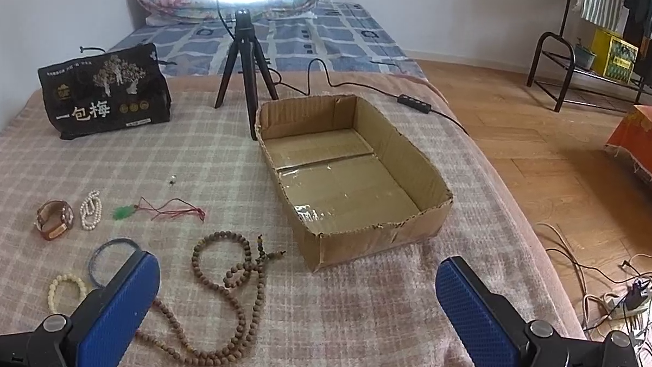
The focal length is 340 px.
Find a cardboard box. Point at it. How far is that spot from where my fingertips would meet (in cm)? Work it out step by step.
Where the fingertips would meet: at (297, 249), depth ≈ 12.9 cm
Cardboard box: at (360, 192), depth ≈ 41.8 cm
Forward = object depth - fingertip depth = 41.8 - 12.9 = 28.9 cm
Right of the fingertips ≈ 8.2 cm
Down from the fingertips ≈ 0.8 cm
Total distance = √(forward² + right² + down²) = √(28.9² + 8.2² + 0.8²) = 30.1 cm
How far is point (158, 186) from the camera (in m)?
0.427
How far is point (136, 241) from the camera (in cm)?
35.0
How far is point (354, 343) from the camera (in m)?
0.263
